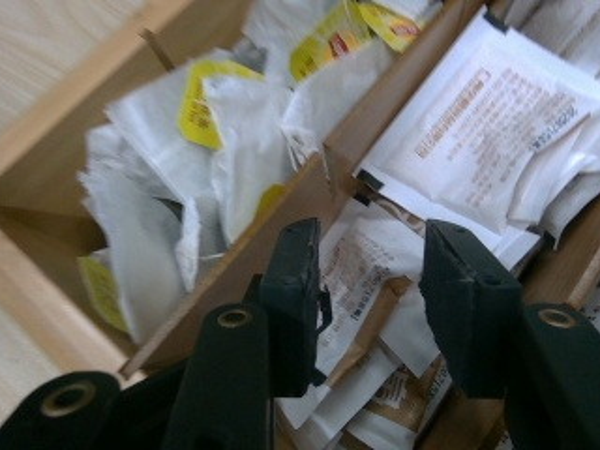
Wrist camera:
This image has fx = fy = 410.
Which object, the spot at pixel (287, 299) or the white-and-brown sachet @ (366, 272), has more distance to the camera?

the white-and-brown sachet @ (366, 272)

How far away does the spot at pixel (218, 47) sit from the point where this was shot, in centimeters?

Roughly 14.9 cm.

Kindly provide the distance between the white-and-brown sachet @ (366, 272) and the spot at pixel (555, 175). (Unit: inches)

About 2.3 in apart.

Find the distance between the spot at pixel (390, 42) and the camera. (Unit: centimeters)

Maybe 14.0 cm.

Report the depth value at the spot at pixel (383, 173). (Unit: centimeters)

I'd estimate 12.9 cm.

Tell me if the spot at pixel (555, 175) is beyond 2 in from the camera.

Yes.

